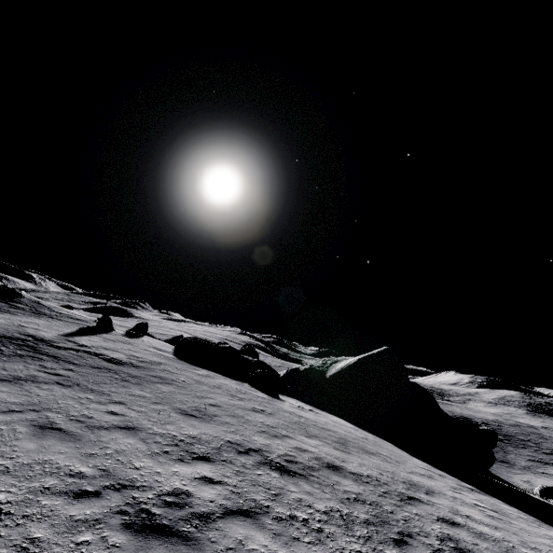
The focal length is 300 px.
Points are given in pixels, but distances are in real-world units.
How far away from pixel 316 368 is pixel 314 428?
561 inches

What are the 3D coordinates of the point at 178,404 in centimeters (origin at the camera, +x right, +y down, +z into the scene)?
(-365, 480, 1109)

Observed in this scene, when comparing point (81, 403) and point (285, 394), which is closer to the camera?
point (81, 403)

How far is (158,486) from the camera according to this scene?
568cm

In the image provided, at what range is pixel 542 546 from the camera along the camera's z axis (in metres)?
7.47

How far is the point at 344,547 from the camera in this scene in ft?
17.2

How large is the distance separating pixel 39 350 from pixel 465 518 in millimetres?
17685

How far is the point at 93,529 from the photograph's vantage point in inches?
168

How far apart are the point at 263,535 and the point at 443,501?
22.2 ft

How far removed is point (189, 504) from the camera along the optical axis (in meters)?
5.35

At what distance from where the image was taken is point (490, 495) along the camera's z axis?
11.5 metres

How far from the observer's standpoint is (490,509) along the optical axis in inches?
376

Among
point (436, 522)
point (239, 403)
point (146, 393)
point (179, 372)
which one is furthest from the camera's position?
point (179, 372)

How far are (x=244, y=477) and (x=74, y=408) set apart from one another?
5.26 meters

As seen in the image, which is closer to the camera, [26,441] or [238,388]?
[26,441]

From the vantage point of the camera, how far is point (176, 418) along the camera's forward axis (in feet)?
31.5

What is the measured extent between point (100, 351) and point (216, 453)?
12823mm

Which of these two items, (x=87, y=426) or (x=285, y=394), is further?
(x=285, y=394)

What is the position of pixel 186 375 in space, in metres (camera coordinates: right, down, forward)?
(-5.02, 5.54, 16.49)

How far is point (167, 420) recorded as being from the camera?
30.3 ft

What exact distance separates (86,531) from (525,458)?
57535mm

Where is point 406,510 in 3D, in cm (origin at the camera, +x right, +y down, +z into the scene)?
(314, 572, 728)

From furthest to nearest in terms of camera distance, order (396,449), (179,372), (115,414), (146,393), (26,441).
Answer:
(179,372), (396,449), (146,393), (115,414), (26,441)
